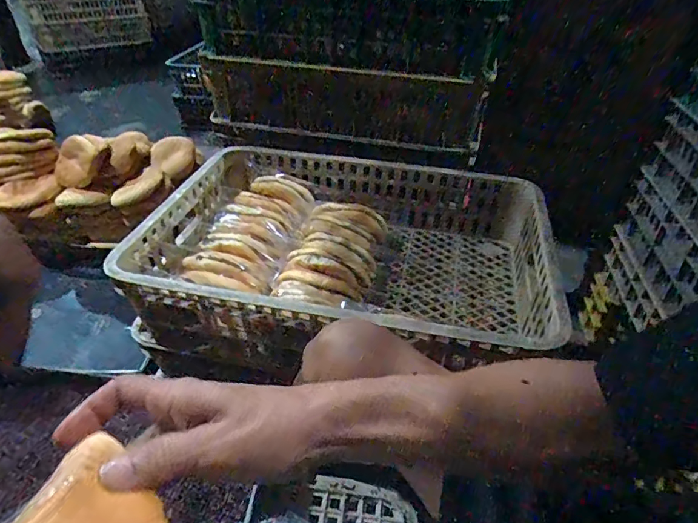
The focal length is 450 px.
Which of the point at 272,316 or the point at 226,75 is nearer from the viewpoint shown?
the point at 272,316

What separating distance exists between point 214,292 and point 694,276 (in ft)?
2.27

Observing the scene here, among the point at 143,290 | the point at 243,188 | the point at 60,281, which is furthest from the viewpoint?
the point at 60,281

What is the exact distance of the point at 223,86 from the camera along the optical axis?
3.189ft

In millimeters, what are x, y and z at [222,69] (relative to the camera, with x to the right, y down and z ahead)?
(-266, -405, 945)

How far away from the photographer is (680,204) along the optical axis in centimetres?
72.4

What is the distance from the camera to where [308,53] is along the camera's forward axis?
0.84m

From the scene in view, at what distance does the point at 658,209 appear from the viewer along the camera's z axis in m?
0.85

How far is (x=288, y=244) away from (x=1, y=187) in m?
0.86

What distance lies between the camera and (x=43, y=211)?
1.10 metres

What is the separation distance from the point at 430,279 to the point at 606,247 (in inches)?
17.27

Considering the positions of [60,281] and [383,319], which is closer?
[383,319]

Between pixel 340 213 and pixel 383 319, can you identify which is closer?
pixel 383 319

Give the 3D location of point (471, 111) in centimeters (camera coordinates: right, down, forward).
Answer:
(20.8, -25.6, 76.5)

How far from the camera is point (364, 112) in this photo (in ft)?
2.87

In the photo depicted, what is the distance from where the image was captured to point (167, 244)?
71.7 centimetres

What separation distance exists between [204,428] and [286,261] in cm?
49.5

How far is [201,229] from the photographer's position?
0.79 metres

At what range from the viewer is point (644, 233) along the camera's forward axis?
2.858ft

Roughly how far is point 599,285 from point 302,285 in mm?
694

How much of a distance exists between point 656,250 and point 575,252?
0.17 meters

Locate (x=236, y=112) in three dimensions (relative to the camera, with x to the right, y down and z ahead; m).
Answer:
(-0.252, -0.334, 1.007)

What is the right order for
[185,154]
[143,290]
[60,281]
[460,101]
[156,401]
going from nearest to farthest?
[156,401] → [143,290] → [460,101] → [60,281] → [185,154]
